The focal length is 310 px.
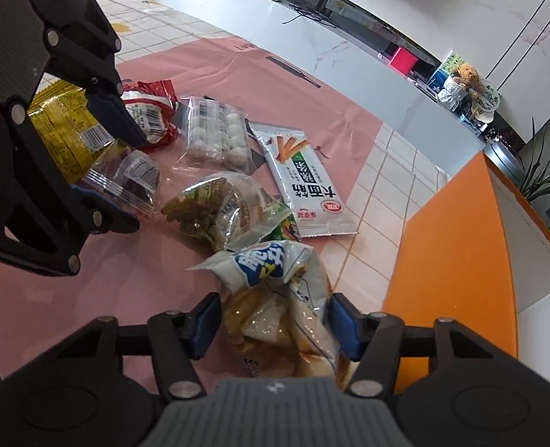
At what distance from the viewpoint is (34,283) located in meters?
0.131

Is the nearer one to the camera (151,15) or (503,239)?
(503,239)

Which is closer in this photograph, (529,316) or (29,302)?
(29,302)

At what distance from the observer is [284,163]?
0.268 metres

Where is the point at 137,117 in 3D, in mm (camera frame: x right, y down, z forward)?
(-103, -79, 206)

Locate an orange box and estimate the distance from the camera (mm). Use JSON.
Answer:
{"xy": [459, 246], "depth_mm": 177}

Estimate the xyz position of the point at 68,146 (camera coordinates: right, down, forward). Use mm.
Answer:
(-132, -49, 162)

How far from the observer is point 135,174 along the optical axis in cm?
15.4

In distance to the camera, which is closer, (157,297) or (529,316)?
(157,297)

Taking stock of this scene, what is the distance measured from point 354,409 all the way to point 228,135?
243mm

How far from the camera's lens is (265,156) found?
0.896 feet

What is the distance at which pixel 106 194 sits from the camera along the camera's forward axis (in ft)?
0.490

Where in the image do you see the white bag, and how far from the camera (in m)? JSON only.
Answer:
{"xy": [277, 312], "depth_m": 0.121}

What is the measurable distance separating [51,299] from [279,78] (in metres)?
0.382

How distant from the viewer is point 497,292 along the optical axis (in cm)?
11.4

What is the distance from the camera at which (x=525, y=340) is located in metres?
0.259

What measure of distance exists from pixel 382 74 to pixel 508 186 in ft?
4.561

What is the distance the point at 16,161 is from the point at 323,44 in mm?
1628

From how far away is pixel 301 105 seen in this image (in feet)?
1.214
